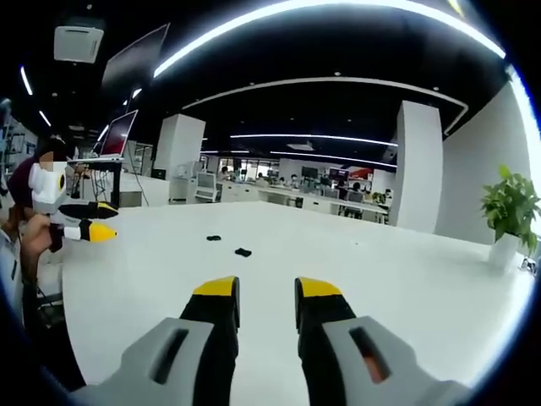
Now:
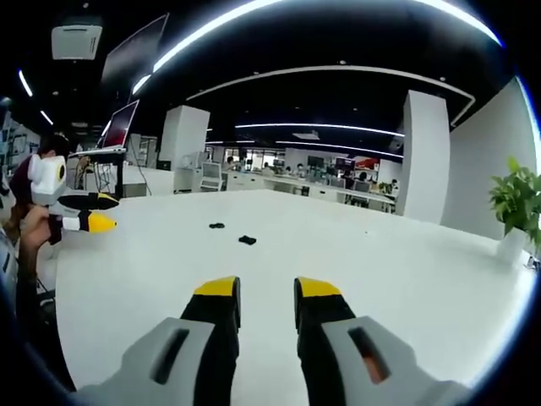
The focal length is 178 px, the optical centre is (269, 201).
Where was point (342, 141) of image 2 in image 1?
[336, 152]
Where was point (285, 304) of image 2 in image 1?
[279, 311]
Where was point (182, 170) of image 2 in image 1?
[177, 179]
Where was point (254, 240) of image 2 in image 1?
[250, 253]
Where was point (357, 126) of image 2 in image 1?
[351, 137]
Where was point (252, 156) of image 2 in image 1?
[246, 167]
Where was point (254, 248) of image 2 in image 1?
[249, 260]
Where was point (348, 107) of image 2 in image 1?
[342, 118]
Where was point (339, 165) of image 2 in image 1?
[332, 175]
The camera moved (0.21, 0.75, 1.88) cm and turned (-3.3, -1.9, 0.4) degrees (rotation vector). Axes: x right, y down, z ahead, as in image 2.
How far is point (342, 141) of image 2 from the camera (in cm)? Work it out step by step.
In image 1: (336, 152)
Lens distortion: too large to triangulate
Estimated depth ≈ 467.5 cm
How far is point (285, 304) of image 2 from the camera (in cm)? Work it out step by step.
In image 1: (279, 311)
Lens distortion: too large to triangulate
Estimated depth ≈ 17.8 cm
